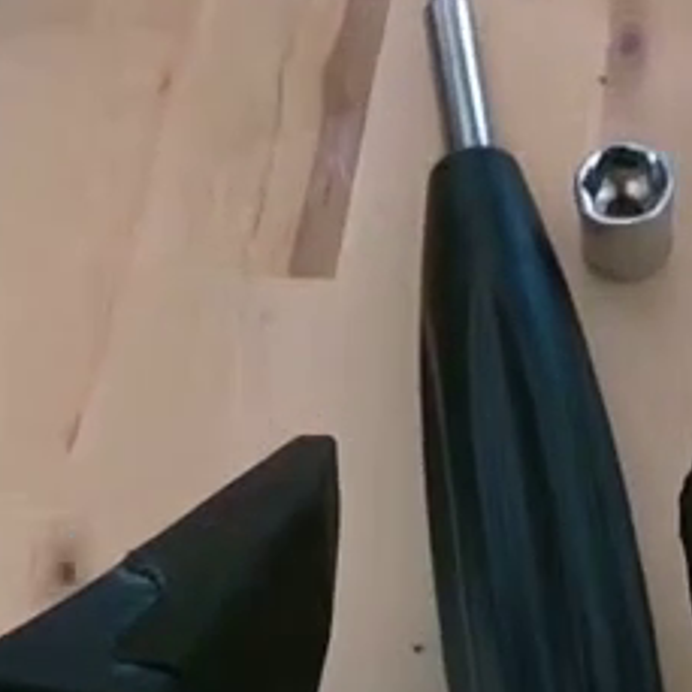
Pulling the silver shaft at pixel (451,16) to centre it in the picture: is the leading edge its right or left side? left
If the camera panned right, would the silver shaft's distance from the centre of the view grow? no
